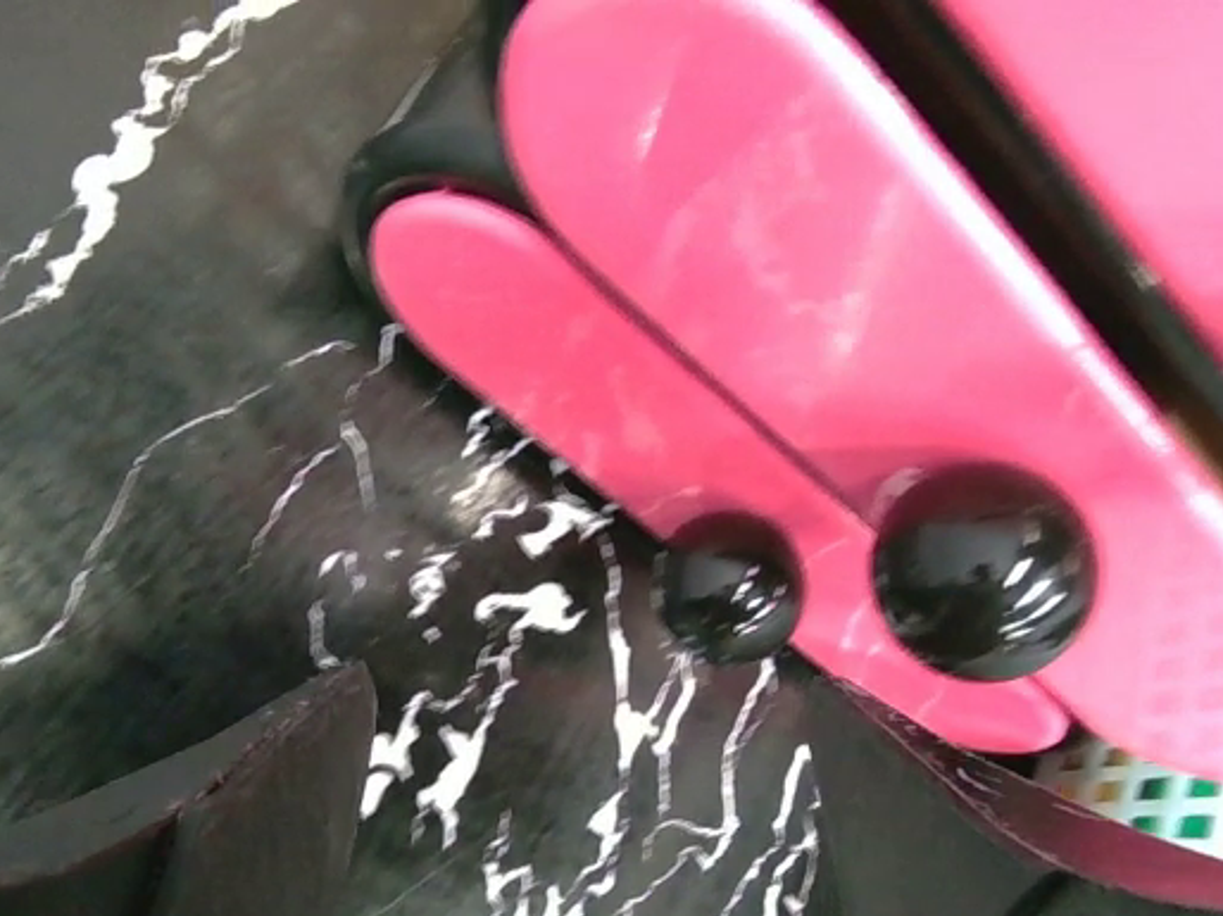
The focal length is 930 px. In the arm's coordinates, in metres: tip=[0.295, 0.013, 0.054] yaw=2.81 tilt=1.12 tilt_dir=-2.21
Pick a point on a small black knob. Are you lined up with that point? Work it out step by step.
Small black knob: at (981, 548)
Spot straight below the gripper: (480, 706)
Offset right in the picture ~ 0.023 m
Offset up in the picture ~ 0.019 m
Picture right, in the arm's axes = (cos(yaw), sin(yaw)) = (cos(2.81), sin(2.81)) = (-0.946, 0.326)
Picture up, in the arm's axes = (-sin(yaw), cos(yaw)) = (-0.326, -0.946)
Move = offset right * picture right + offset up * picture up = 0.023 * (-0.946, 0.326) + 0.019 * (-0.326, -0.946) = (-0.028, -0.010) m
Goal = tip + move = (0.295, 0.013) + (-0.028, -0.010) = (0.267, 0.003) m
Distance to move = sqrt((-0.028)**2 + (-0.010)**2) = 0.030 m
Lined up (within 0.02 m)? 0.030 >= 0.02, so no
